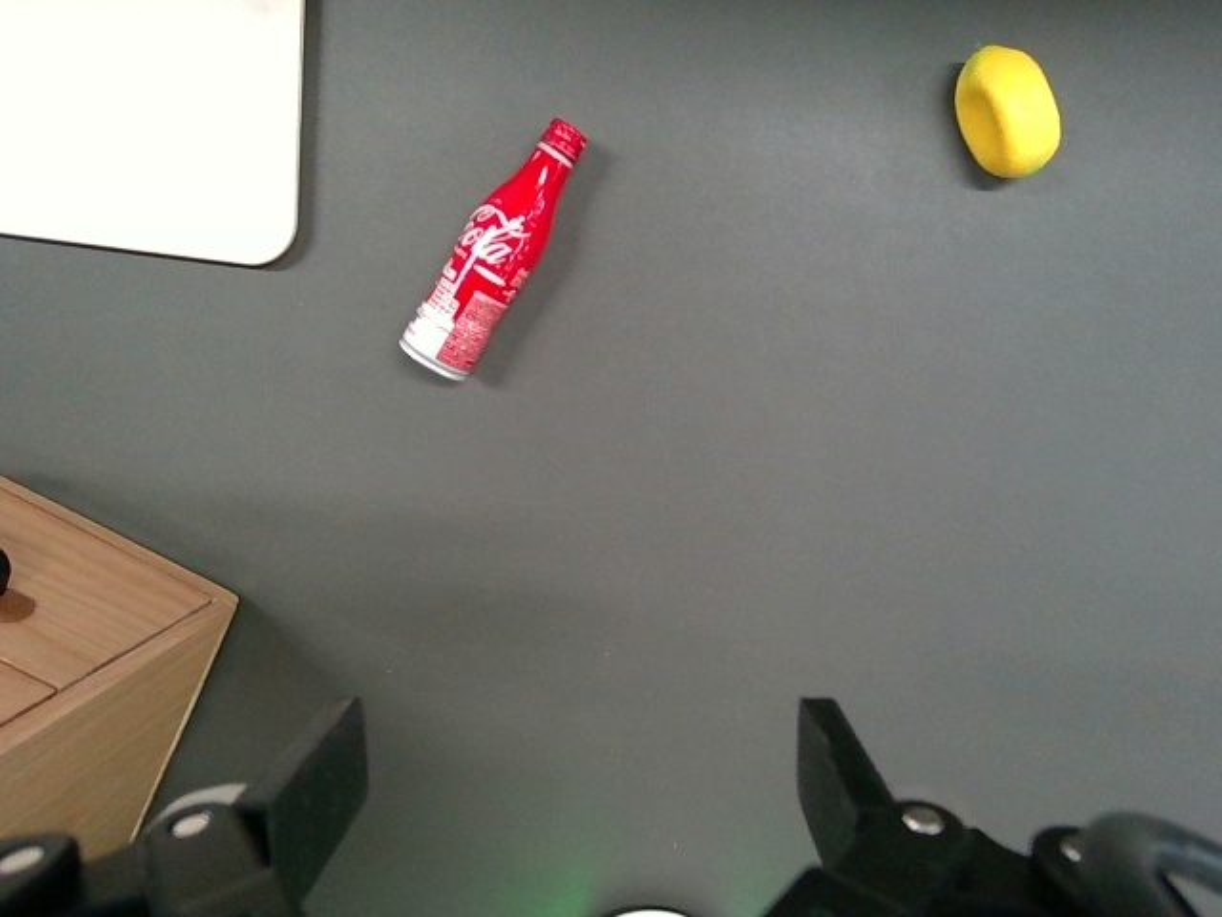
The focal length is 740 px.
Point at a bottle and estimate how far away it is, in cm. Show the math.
Position in the image: (491, 253)
Endpoints: (427, 367), (572, 126)
Size in the image = sqrt((572 - 427)**2 + (367 - 126)**2) = 281 px
Real size ~ 18.6 cm
Distance from the camera = focal length * real size / size in the image = 740 * 18.6 / 281 = 49.0 cm
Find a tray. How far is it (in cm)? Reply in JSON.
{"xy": [172, 134], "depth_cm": 52.3}
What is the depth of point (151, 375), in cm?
55.7
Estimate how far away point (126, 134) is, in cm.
52.4
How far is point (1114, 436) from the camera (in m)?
0.536
